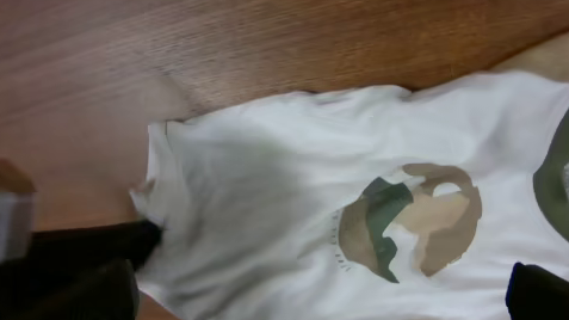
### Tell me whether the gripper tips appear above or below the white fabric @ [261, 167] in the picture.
below

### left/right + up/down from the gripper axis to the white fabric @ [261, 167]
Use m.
left: 0.049 metres, then down: 0.059 metres

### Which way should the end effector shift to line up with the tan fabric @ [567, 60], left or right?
right

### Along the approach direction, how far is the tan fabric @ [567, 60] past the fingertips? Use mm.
141 millimetres

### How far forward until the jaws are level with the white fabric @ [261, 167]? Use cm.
16.4 centimetres

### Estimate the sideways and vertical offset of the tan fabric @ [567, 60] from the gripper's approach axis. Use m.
right: 0.130 metres, then up: 0.022 metres

